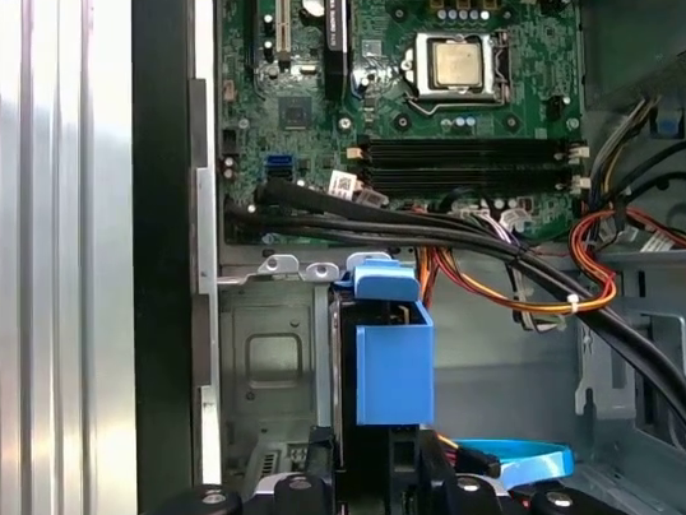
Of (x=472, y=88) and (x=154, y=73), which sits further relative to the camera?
(x=472, y=88)

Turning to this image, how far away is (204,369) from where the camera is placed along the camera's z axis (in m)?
0.175

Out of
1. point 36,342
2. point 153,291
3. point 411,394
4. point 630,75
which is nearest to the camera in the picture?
point 411,394

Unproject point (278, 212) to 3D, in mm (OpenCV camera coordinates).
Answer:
(-39, -28, 307)

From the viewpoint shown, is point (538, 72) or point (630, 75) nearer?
point (630, 75)

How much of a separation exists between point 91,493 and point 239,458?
0.337ft

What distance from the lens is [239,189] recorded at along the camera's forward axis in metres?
0.326

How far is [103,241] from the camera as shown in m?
0.336

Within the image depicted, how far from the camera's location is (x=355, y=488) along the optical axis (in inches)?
5.31

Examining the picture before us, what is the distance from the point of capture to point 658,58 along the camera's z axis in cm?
28.1

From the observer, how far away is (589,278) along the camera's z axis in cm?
29.4

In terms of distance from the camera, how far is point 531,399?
354 mm

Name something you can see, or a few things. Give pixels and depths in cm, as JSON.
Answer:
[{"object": "blue-railed metal disk", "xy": [392, 362], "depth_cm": 12.6}]

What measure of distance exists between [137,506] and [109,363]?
0.190 meters

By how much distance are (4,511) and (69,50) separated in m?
0.311

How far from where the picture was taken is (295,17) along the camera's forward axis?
33.0cm

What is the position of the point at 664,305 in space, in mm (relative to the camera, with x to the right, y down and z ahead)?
(174, 26, 271)

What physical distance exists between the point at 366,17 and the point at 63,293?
0.903ft
